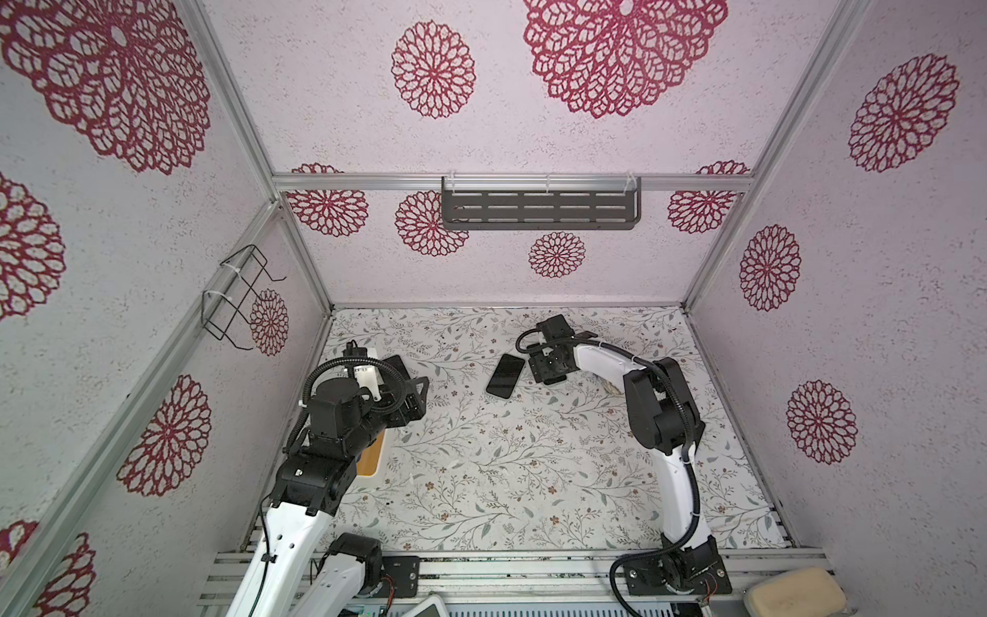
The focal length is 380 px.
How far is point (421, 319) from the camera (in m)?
1.20
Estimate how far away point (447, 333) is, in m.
1.17
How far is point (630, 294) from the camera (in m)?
1.28
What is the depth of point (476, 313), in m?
1.22
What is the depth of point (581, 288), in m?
1.25
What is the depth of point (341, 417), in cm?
51.1
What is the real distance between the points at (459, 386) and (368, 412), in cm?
46.7
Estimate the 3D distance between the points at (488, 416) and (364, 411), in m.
0.45
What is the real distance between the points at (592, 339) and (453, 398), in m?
0.42
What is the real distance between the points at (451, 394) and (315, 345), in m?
0.49
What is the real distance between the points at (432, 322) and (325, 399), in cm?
70.2
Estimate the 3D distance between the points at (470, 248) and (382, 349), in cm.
39.3
